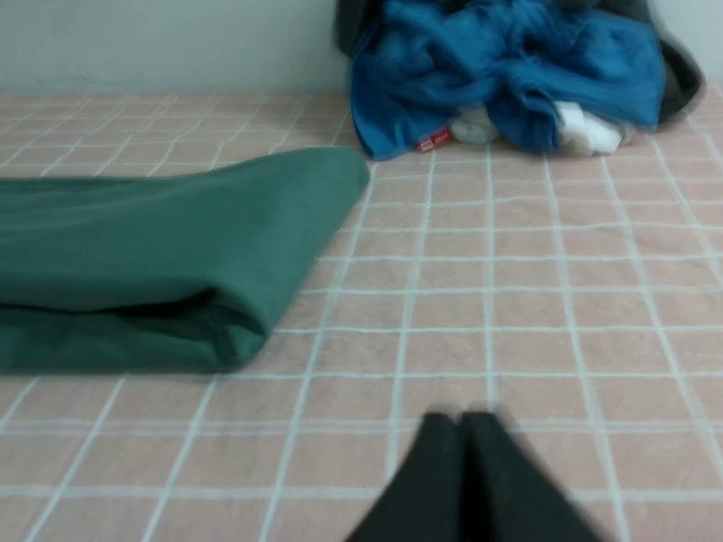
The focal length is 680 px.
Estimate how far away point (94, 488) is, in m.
0.310
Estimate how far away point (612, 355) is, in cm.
37.4
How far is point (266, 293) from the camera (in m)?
0.366
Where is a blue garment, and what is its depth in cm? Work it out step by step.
Location: (514, 55)
Opposite edges: (352, 79), (663, 79)
Span in the image = 663 − 352 = 311 px
Real span ≈ 27.2 cm
Depth = focal length × real span ÷ span in the image = 680 × 27.2 ÷ 311 = 59.5 cm
